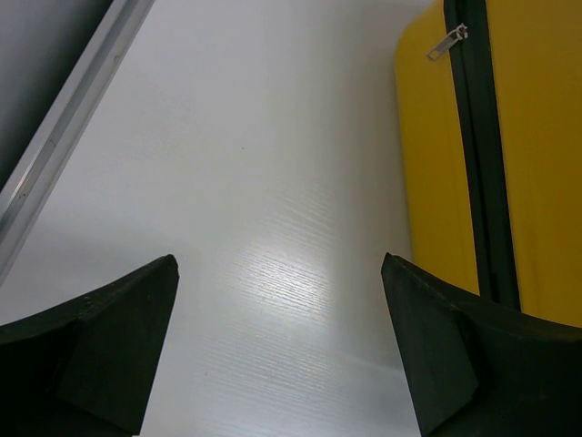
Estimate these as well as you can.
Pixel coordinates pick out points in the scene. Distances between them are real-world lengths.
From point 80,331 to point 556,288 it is 27.1 cm.
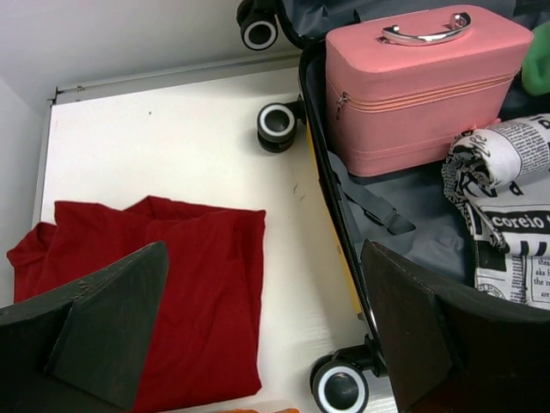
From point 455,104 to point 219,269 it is 32.1 cm.
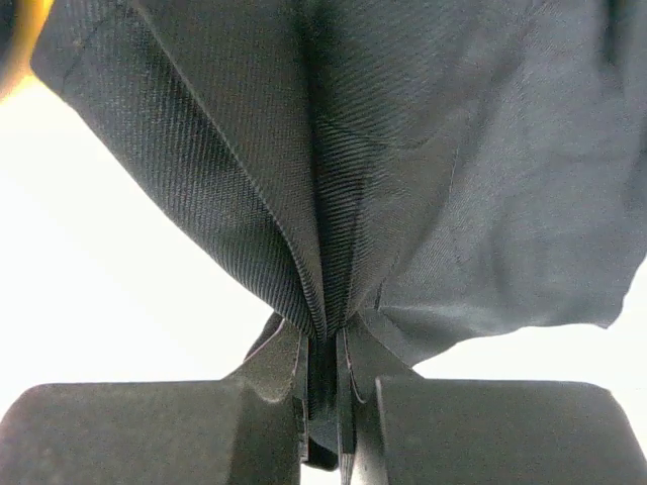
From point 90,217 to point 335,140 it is 18.5 cm.
